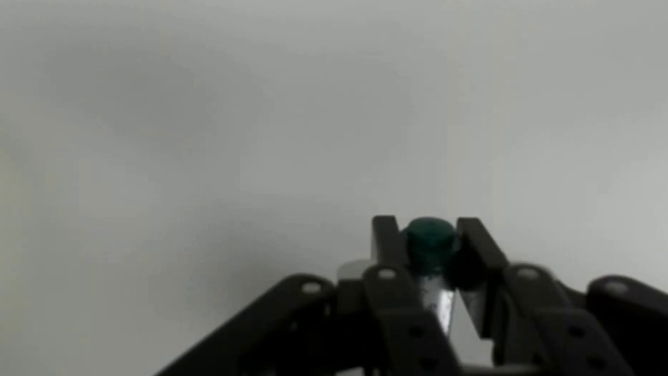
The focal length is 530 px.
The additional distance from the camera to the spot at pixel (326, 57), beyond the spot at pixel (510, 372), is 4.1 inches.
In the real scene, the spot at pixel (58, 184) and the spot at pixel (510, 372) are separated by 7.1 inches, point to point.
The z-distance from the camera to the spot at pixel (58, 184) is 8.0 inches.
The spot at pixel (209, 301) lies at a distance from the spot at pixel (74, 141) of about 3.2 inches.
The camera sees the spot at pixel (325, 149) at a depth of 8.1 inches.
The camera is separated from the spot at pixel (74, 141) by 8.0 inches.
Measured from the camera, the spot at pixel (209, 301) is 8.3 inches away.
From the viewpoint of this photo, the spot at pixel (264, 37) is 7.9 inches away.
